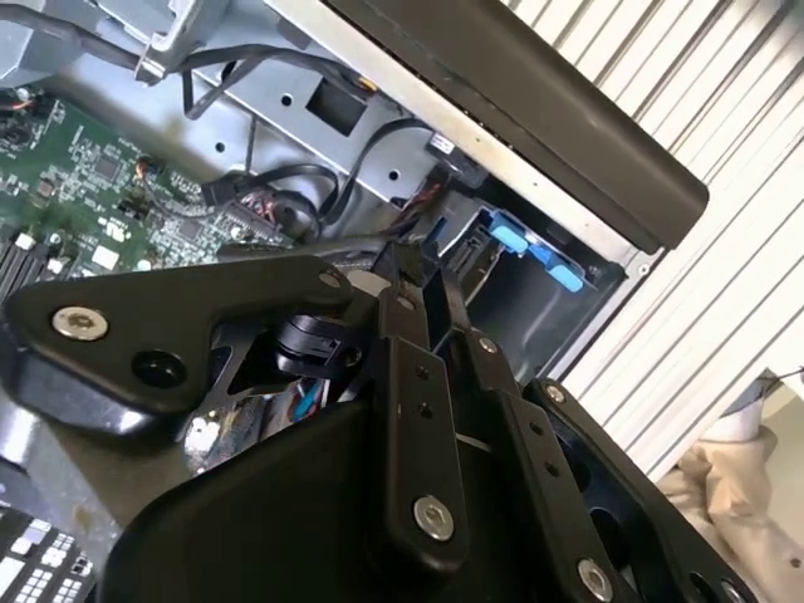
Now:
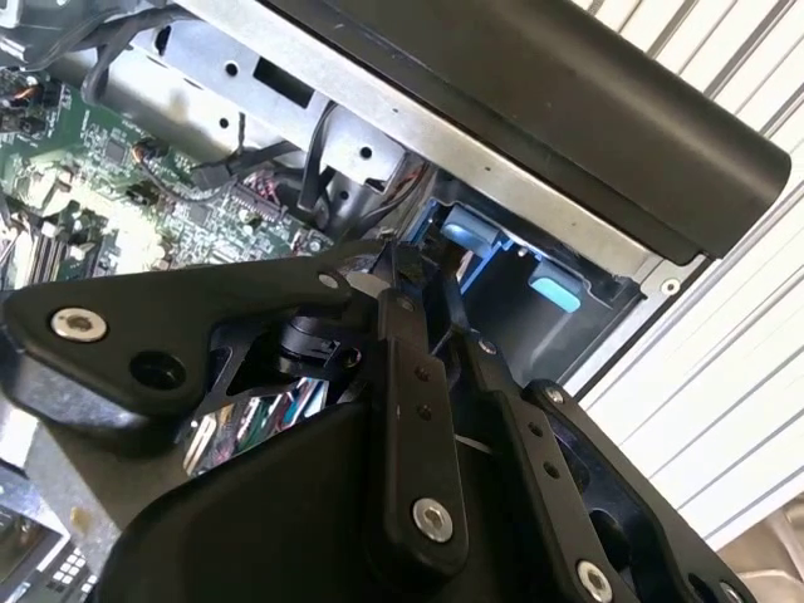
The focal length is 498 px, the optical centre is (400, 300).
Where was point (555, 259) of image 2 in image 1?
[563, 253]
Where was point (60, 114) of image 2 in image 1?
[49, 128]
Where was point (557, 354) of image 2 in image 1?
[549, 331]
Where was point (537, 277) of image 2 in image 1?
[553, 265]
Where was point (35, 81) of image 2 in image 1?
[28, 93]
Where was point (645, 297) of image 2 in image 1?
[627, 277]
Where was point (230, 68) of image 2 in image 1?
[285, 99]
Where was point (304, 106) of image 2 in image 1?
[346, 135]
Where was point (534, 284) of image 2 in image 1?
[552, 271]
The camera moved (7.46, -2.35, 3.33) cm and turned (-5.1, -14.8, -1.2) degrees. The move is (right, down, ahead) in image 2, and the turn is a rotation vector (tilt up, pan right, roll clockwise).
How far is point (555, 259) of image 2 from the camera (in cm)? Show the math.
Same point in image 1: (563, 253)
Lens distortion: small
With the camera's turn undone = (563, 253) rotated by (5.1, 14.8, 1.2) degrees = (728, 204)
Shift in x = 728 - 555 = 173 px
Pixels from centre = 728 - 400 = 328 px
Depth = (focal length × move right - pixels from centre × move ahead) / shift = (498 × 7.46 - 328 × 3.33) / 173 = (3715.08 - 1092.24) / 173 = 2622.84 / 173 = 15.2 cm
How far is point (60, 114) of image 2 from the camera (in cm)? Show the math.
Same point in image 1: (49, 128)
Lens distortion: small
With the camera's turn undone = (49, 128) rotated by (5.1, 14.8, 1.2) degrees = (211, 97)
Shift in x = 211 - 60 = 151 px
Pixels from centre = 211 - 400 = -189 px
Depth = (focal length × move right - pixels from centre × move ahead) / shift = (498 × 7.46 - (-189) × 3.33) / 151 = (3715.08 - (-629.37)) / 151 = 4344.45 / 151 = 28.8 cm
